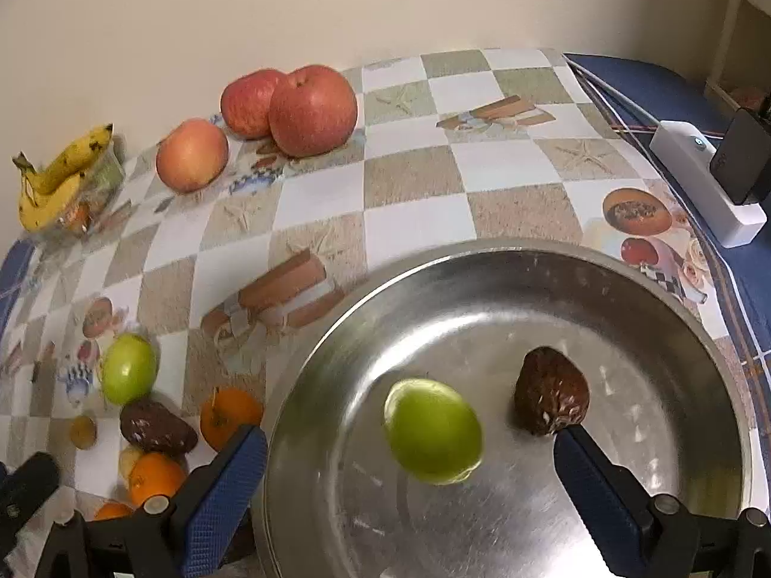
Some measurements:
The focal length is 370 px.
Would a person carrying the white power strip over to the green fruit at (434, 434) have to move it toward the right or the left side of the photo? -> left
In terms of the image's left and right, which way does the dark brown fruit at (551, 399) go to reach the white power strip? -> right
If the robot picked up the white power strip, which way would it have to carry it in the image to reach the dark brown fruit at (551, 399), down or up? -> down
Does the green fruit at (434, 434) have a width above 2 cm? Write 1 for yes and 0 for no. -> 1
